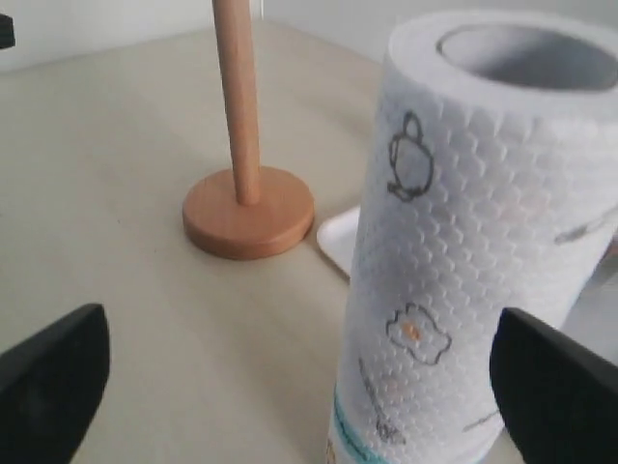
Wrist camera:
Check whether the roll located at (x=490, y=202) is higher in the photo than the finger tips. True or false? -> True.
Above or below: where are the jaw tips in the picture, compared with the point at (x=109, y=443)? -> Above.
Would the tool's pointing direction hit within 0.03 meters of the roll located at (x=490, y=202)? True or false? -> False.
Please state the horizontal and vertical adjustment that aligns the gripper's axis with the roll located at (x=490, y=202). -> Right: 0.047 meters, up: 0.031 meters.
